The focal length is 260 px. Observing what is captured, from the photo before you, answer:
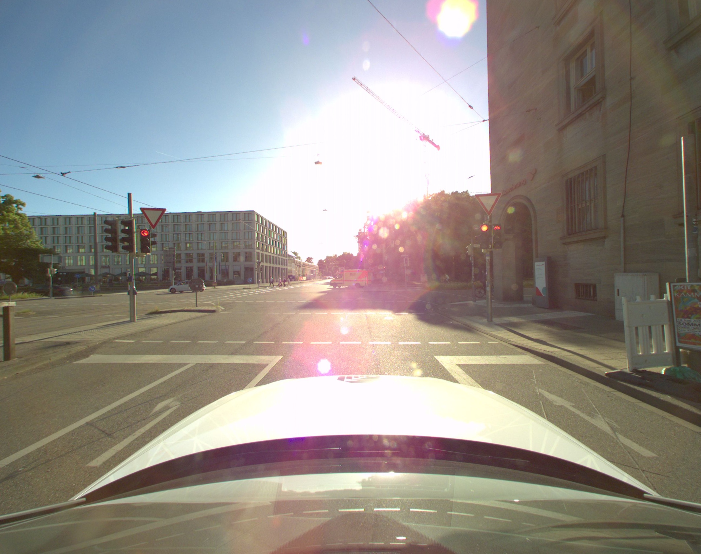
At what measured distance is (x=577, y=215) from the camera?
8.83m

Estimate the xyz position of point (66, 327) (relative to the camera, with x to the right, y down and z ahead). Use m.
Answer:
(-9.63, 1.73, 8.75)

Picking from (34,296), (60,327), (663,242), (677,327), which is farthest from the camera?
(34,296)

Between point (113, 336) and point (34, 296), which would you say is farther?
point (34, 296)

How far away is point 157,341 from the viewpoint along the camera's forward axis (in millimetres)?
6512

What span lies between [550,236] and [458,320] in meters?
5.01

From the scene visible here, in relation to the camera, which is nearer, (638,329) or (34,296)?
(638,329)

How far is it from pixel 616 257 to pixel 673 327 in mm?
5189

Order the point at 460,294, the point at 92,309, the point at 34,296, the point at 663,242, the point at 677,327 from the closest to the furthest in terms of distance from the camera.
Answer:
the point at 677,327 → the point at 663,242 → the point at 92,309 → the point at 460,294 → the point at 34,296

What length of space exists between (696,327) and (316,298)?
1715cm

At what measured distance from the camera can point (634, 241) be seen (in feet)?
23.2

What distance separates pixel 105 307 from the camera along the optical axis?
606 inches

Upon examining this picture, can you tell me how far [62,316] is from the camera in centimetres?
1172

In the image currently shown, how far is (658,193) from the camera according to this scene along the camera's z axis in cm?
646

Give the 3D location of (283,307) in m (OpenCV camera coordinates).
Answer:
(-3.62, 1.62, 13.26)

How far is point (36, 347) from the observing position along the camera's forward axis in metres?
5.87

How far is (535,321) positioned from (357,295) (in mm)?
14254

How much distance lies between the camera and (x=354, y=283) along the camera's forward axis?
38005 millimetres

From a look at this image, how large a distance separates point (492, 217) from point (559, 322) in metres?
8.35

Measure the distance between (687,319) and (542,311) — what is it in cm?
642

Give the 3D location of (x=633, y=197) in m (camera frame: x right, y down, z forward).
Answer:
(7.47, -2.07, 7.04)

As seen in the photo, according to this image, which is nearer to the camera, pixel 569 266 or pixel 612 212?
pixel 612 212

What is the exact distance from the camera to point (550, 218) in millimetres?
10123
